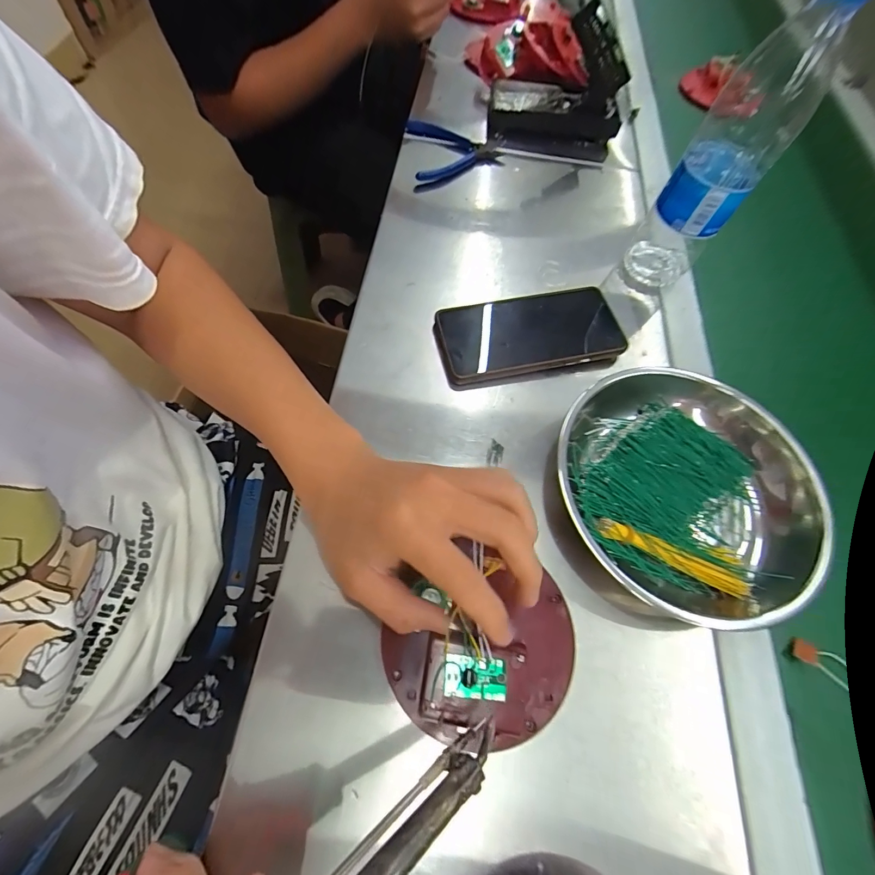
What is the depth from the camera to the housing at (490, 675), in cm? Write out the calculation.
Opposite edges: (490, 548), (490, 751)
Real size parallel to the image plane: about 12.7 cm
Size in the image = 751 - 548 = 203 px
Focal length: about 410 px
Depth = focal length * real size / size in the image = 410 * 12.7 / 203 = 25.7 cm
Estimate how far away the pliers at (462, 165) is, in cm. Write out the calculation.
Opposite edges: (406, 124), (499, 162)
Real size parallel to the image plane: about 12.0 cm
Size in the image = sqrt((499 - 406)^2 + (162 - 124)^2) = 100 px
Depth = focal length * real size / size in the image = 410 * 12.0 / 100 = 49.2 cm
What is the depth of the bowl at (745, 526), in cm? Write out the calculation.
Opposite edges: (562, 495), (828, 497)
Real size parallel to the image plane: about 19.2 cm
Size in the image = sqrt((828 - 562)^2 + (497 - 495)^2) = 266 px
Depth = focal length * real size / size in the image = 410 * 19.2 / 266 = 29.6 cm
